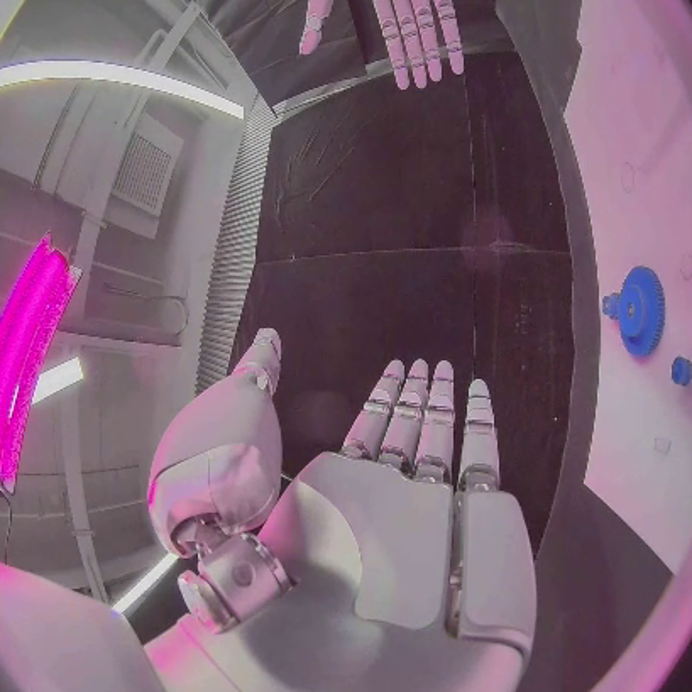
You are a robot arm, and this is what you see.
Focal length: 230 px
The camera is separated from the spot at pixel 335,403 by 850 mm.
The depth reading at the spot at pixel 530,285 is 594 mm.
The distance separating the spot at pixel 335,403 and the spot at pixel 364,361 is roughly 169 mm.
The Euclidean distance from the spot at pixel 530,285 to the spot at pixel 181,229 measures 2109 mm.
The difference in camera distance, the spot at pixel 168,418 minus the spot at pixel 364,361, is 531 mm.
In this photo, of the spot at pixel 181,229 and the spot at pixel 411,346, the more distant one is the spot at pixel 181,229.
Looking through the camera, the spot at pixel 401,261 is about 772 mm away.
